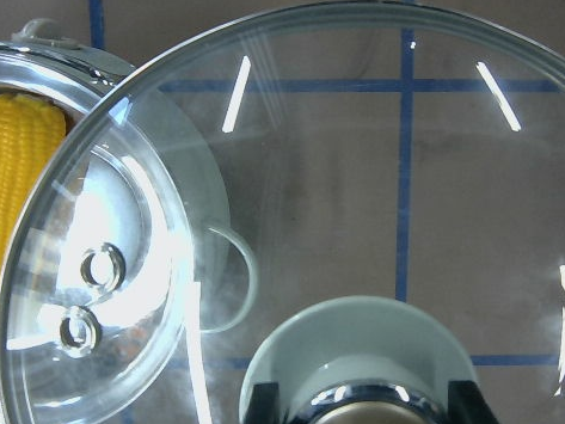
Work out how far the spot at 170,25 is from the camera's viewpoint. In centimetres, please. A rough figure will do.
44 cm.

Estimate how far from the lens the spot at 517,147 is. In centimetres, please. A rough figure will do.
Close to 41 cm.

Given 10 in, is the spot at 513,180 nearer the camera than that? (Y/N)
N

